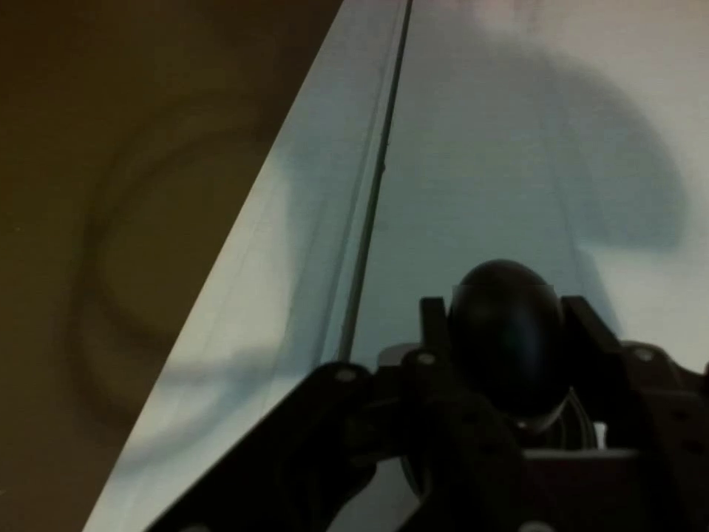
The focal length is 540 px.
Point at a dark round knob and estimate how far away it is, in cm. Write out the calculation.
Location: (503, 314)
Edges: (495, 260), (517, 418)
Span in pixels = √((517 − 495)² + (418 − 260)²) = 160 px
Physical span ≈ 4.5 cm
Distance = focal length × physical span ÷ span in pixels = 540 × 4.5 ÷ 160 = 15.2 cm
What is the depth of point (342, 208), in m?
0.282
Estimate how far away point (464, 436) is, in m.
0.092
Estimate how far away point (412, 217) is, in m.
0.278
